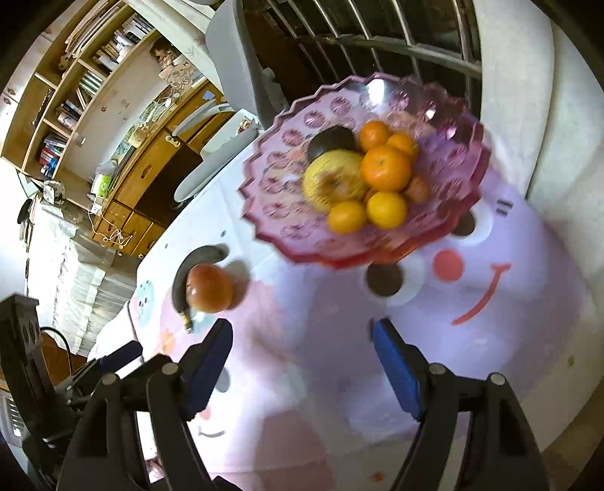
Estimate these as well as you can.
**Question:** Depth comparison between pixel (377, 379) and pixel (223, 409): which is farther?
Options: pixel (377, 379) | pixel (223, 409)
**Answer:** pixel (223, 409)

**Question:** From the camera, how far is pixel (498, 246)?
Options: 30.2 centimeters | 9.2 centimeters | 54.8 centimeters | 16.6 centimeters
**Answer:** 16.6 centimeters

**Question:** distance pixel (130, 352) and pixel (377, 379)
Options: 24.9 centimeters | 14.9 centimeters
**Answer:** 24.9 centimeters

